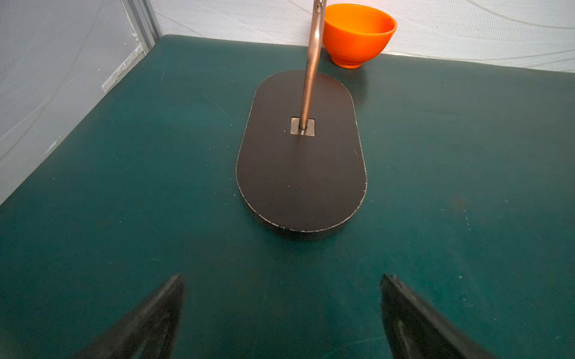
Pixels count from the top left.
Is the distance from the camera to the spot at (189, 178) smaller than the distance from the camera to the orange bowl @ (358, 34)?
Yes
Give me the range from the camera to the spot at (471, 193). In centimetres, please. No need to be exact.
20 centimetres
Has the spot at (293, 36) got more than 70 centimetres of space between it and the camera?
No
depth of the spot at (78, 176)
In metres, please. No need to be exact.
0.19 metres
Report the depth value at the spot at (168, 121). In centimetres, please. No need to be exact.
23 centimetres
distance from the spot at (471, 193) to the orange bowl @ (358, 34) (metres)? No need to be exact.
0.22 metres
